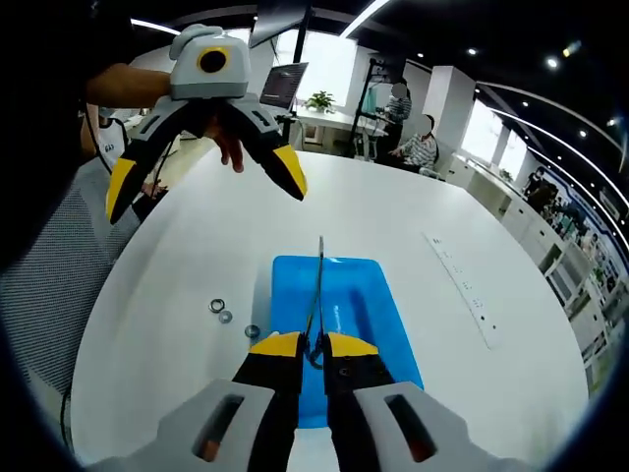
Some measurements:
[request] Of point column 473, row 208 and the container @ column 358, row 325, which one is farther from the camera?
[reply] Probably point column 473, row 208.
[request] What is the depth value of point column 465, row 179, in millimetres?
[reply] I'd estimate 2370 millimetres.
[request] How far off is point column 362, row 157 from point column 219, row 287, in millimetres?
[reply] Best guess: 2372 millimetres.
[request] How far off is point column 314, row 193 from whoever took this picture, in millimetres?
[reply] It's 465 millimetres away.
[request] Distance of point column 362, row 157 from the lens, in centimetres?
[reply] Depth: 226.3 centimetres.
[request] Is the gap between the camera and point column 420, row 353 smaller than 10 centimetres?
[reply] No.
